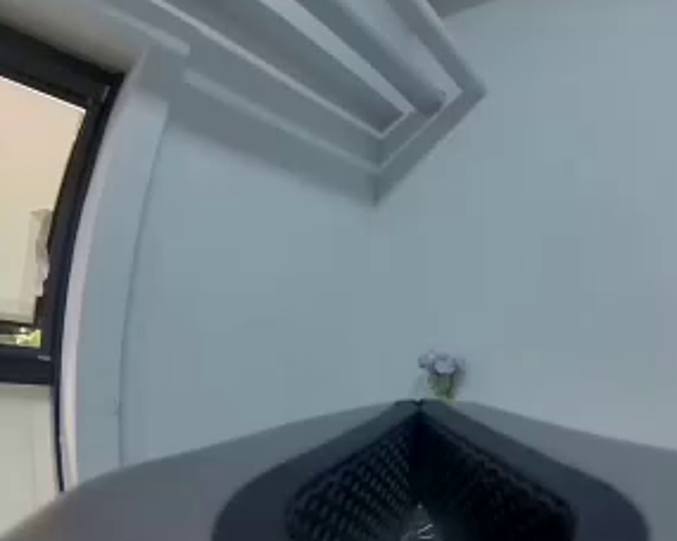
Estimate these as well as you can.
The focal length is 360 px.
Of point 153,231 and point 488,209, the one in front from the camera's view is point 153,231.
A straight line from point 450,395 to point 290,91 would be 1.225 m long.
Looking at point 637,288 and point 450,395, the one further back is point 450,395.
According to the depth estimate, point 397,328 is 1.424 m from the camera.
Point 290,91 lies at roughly 1.256 m from the camera.
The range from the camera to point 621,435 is 0.793 m.
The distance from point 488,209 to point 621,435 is 0.869 m.
